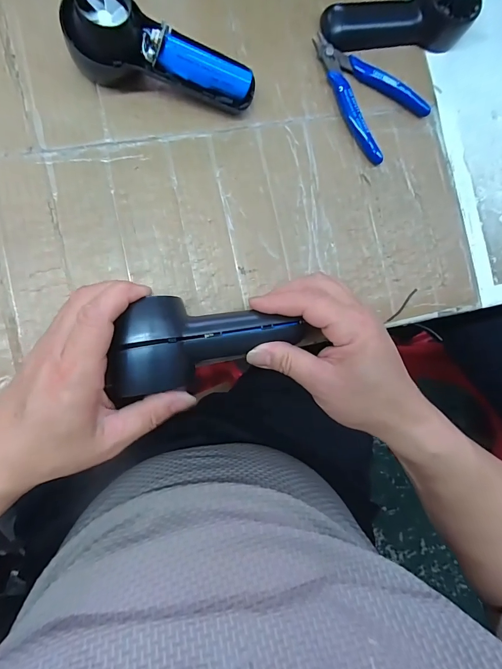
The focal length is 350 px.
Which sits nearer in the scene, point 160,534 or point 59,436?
point 59,436

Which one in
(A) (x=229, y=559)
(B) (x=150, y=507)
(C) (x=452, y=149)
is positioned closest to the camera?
(A) (x=229, y=559)

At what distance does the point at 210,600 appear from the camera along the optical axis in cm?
24.2

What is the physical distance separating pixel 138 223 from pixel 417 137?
27.9 cm

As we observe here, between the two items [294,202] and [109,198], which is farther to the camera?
[294,202]

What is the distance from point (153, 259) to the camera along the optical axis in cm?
28.5

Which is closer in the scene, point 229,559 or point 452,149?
point 229,559

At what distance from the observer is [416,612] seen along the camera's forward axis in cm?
23.1

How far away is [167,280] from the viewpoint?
287 millimetres

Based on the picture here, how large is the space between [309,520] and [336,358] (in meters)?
0.134

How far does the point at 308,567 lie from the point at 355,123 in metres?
0.361

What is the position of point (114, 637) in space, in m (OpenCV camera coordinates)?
(-0.079, 0.172, 0.214)

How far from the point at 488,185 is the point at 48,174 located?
0.408 m

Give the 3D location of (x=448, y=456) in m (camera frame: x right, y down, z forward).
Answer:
(0.137, 0.083, 0.262)

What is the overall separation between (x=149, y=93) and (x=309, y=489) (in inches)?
14.63

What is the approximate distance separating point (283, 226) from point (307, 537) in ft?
0.800

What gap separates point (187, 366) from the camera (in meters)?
0.250

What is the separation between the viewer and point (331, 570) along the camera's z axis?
10.48 inches

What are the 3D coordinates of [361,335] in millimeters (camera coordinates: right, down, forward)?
(74, -1, 245)

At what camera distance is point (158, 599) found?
0.781 ft

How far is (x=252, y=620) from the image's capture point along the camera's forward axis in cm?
21.6

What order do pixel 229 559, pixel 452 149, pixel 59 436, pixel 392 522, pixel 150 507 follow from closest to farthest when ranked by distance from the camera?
pixel 59 436 < pixel 229 559 < pixel 150 507 < pixel 452 149 < pixel 392 522

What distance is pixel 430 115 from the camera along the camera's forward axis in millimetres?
337
